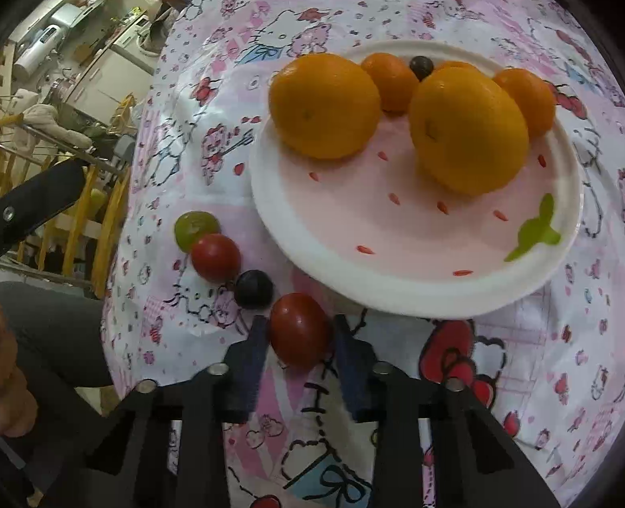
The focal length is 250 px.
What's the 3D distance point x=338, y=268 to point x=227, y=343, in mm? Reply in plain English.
distance from point x=338, y=268 to point x=227, y=343 is roughly 90 mm

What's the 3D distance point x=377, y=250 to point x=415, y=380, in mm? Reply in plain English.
distance from point x=377, y=250 to point x=415, y=380 is roughly 62 mm

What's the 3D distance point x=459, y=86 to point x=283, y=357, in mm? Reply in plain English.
distance from point x=459, y=86 to point x=283, y=357 is roughly 148 mm

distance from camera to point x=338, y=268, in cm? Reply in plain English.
Point x=338, y=268 has a depth from the camera of 10.4 cm.

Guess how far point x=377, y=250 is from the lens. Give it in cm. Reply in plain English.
In this image, the depth of point x=377, y=250 is roughly 11.6 cm.

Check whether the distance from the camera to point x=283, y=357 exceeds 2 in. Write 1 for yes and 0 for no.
1

